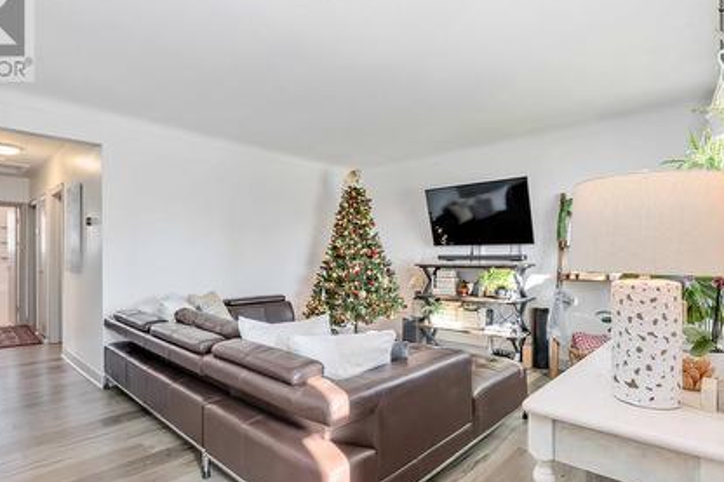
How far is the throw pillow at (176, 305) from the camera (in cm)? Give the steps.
Edges: (161, 315), (187, 298)
Physical size ≈ 27.5 cm
Size in pixels = √((187 - 161)² + (315 - 298)²) = 31 px
Focal length ≈ 410 px
Distance = focal length · physical size / size in pixels = 410 · 27.5 / 31 = 363.7 cm
